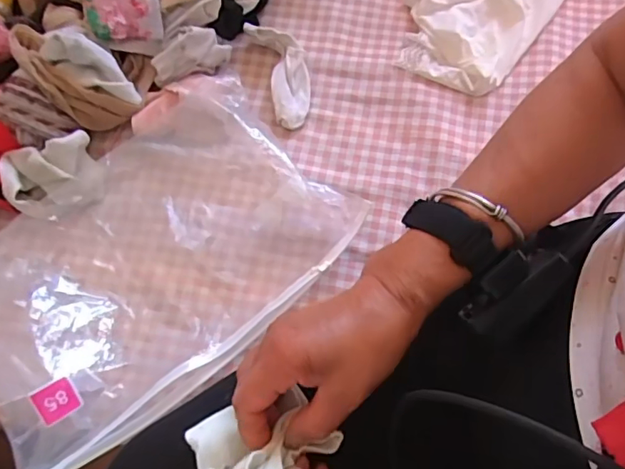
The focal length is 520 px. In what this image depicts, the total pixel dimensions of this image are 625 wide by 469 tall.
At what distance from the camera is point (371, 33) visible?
23.92 inches

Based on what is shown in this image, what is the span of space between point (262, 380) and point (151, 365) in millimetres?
232

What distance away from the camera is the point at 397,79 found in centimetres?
57.2

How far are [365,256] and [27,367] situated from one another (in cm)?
31.9

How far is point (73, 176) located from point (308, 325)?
0.33 meters

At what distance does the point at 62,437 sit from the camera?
451mm

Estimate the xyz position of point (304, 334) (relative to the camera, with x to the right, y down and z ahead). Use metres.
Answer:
(-0.004, 0.057, 0.296)

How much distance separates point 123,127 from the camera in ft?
1.86

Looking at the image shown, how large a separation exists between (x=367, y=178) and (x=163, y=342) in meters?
0.26

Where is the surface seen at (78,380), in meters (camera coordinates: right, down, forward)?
(-0.206, 0.129, 0.471)

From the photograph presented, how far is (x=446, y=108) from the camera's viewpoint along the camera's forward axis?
0.56 meters

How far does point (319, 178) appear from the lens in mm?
545

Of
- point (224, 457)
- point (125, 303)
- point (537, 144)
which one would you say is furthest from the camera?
point (125, 303)

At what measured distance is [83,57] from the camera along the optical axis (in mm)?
505

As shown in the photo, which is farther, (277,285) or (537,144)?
(277,285)

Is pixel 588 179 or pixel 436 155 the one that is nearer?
pixel 588 179

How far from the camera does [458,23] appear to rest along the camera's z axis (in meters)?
0.57

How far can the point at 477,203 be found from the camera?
30.5 cm

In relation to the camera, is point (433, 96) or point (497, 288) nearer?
point (497, 288)

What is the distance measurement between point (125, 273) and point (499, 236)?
36.3cm

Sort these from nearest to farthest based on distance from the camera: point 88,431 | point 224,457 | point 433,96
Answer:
point 224,457 < point 88,431 < point 433,96

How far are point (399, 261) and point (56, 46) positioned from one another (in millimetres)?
393

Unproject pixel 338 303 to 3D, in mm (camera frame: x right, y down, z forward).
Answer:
(16, 42, 314)
